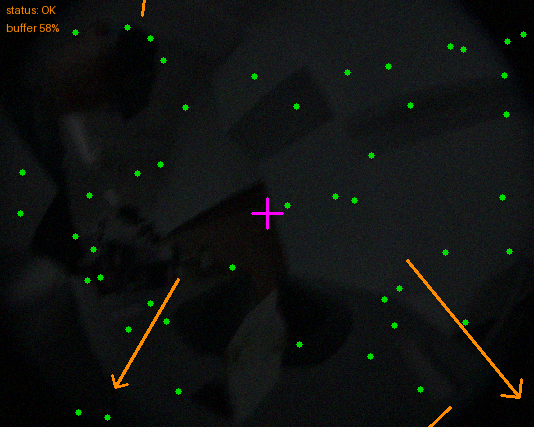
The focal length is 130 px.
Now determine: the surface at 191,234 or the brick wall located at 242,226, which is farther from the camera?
the surface at 191,234
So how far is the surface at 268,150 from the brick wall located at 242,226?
678 millimeters
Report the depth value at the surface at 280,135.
436 millimeters
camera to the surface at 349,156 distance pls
338 millimeters
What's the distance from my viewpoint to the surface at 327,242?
441 millimeters
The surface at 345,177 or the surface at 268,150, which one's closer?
the surface at 345,177
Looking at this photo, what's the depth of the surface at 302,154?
438 millimeters
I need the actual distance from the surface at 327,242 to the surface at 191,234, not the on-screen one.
2030 millimeters
